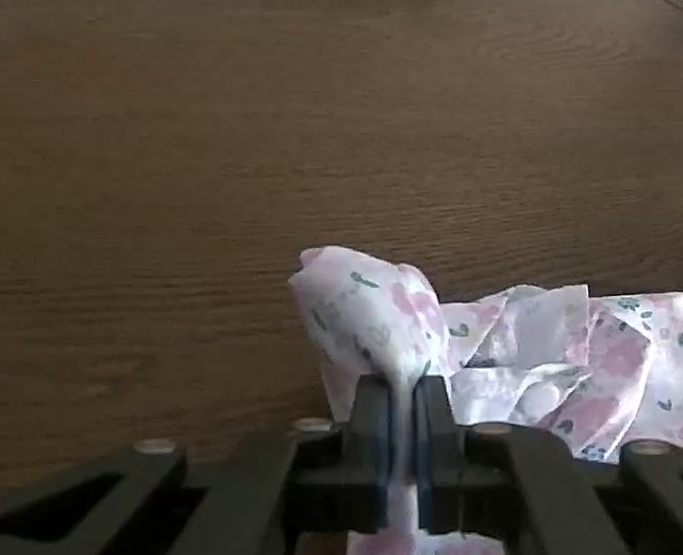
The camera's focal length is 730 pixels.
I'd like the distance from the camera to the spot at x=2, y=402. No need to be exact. 23 cm
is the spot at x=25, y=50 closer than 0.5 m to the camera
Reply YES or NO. YES
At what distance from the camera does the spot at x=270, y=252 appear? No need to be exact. 30 cm
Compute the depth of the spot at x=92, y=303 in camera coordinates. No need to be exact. 26 cm
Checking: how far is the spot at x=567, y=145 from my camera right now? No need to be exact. 40 cm
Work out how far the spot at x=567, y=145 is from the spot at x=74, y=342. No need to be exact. 29 cm
